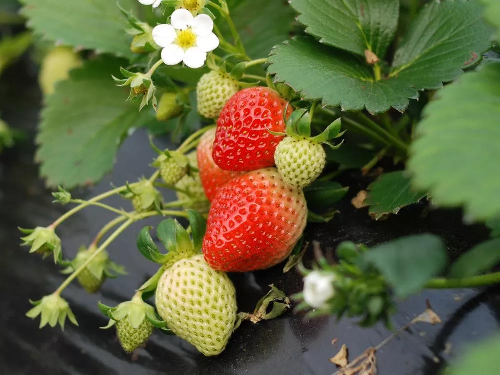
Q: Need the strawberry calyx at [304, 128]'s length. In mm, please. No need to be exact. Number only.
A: 25
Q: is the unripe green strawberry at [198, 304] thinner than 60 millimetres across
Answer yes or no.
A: Yes
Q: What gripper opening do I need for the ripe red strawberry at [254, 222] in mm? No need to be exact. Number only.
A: 39
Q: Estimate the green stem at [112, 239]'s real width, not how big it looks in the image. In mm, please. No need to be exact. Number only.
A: 2
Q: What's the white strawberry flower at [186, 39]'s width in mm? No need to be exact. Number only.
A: 23
